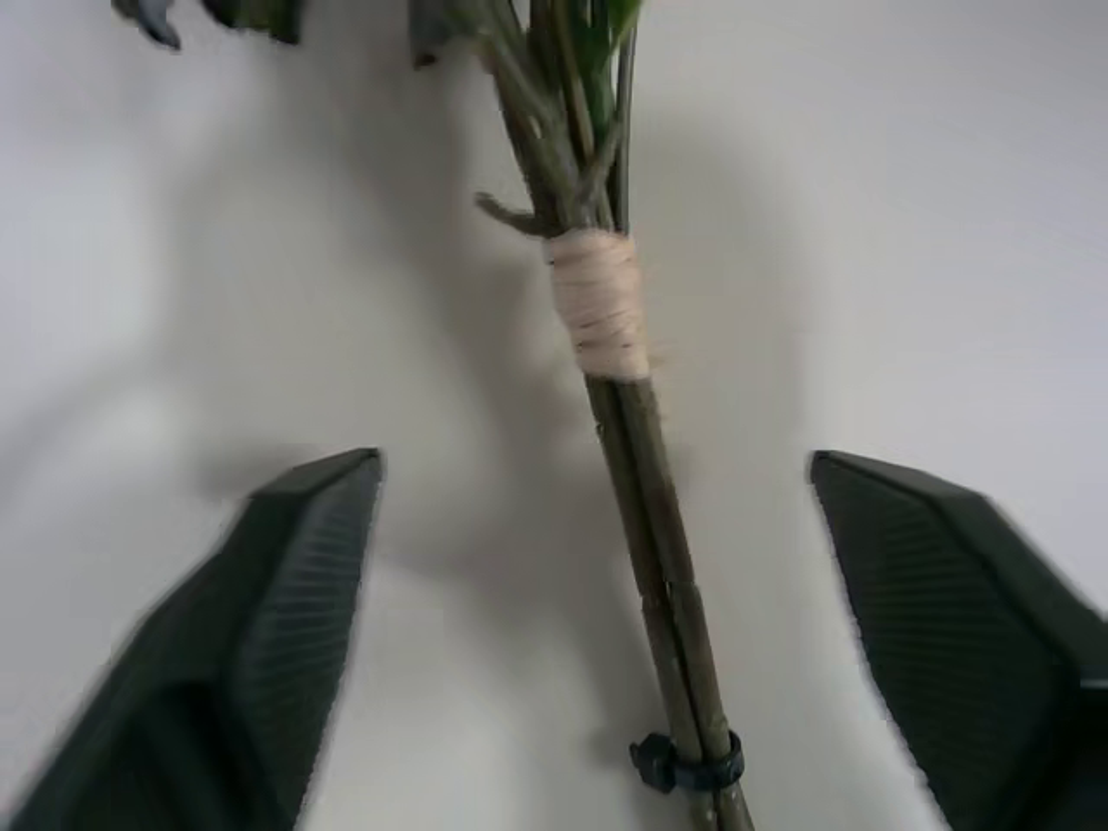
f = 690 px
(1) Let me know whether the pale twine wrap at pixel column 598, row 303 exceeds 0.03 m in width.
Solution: No.
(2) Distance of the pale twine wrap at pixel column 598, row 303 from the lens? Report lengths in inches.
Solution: The pale twine wrap at pixel column 598, row 303 sits about 4.2 in away.
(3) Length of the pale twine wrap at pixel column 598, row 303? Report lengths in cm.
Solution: My estimate is 2.3 cm.
